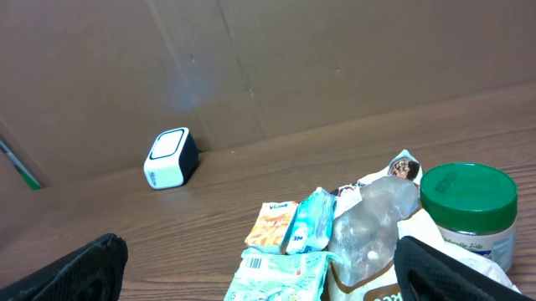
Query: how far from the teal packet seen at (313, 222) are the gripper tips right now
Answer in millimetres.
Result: 220
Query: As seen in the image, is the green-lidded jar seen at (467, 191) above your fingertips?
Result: yes
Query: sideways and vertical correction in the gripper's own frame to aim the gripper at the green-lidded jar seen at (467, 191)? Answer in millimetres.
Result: 163 right, 50 down
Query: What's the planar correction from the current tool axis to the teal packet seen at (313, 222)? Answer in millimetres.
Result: 52 right, 129 down
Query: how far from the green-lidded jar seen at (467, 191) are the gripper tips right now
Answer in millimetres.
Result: 205
